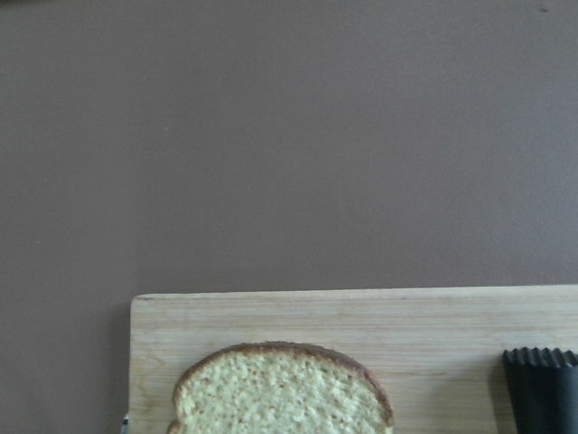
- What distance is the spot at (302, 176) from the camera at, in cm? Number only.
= 23.9
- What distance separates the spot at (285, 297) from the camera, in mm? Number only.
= 217
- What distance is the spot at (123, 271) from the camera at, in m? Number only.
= 0.250
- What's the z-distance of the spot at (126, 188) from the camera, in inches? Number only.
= 10.1
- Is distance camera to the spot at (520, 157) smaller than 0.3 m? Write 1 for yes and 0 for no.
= 1
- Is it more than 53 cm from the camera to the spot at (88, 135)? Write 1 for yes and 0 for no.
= 0
